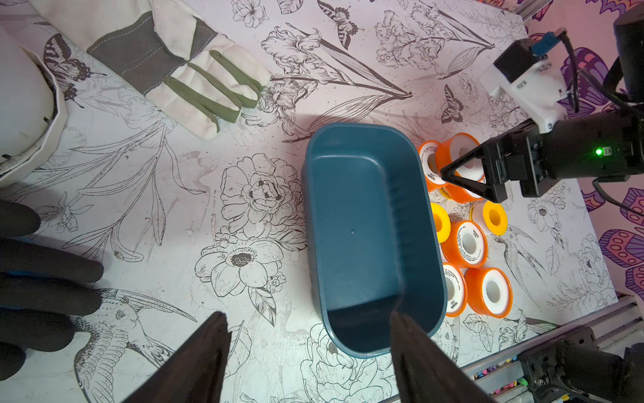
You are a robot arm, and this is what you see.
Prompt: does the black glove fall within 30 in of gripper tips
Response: Yep

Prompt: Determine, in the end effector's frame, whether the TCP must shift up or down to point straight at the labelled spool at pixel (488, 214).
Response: Down

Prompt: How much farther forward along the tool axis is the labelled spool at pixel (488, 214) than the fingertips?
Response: 10.7 in

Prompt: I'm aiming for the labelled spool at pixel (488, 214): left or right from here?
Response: Right

